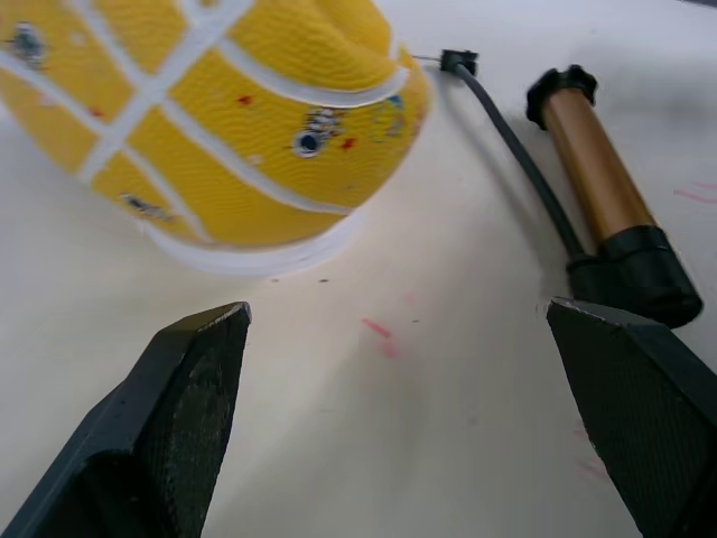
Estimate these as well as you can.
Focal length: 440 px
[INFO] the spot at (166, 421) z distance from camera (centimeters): 6.1
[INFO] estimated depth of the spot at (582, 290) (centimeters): 19.1
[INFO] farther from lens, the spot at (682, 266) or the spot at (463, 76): spot at (463, 76)
